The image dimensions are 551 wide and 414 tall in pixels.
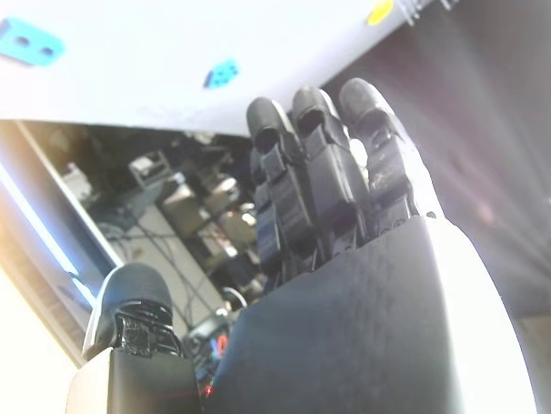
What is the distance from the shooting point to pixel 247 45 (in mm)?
428

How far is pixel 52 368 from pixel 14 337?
59 millimetres

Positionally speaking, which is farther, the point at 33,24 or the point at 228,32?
the point at 228,32

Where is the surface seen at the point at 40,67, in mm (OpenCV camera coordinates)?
(-193, -114, 264)

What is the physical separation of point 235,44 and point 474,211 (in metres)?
0.817

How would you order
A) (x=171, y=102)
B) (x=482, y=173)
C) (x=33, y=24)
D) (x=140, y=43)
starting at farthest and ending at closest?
(x=482, y=173)
(x=171, y=102)
(x=140, y=43)
(x=33, y=24)

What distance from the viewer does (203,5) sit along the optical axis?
1.029 feet

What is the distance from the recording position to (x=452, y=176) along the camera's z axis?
85.5 centimetres

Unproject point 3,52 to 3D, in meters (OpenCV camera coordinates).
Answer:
(-0.191, -0.109, 0.225)

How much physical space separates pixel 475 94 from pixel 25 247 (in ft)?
3.216

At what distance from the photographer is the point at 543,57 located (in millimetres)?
634

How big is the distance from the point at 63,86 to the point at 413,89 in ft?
2.695

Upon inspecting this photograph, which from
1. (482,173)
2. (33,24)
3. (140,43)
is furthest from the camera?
(482,173)

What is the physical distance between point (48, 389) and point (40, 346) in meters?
0.054

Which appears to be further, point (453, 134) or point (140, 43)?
point (453, 134)

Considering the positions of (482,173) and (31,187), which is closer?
(31,187)

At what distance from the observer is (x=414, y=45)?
2.587ft

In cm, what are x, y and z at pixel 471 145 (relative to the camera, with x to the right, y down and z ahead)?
(53.9, -17.1, 79.5)

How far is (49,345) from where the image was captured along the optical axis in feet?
1.273

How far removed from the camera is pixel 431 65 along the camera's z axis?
783mm

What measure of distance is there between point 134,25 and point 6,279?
353 mm

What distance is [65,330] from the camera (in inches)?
16.18

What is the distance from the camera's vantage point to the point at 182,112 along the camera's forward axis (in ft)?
1.607
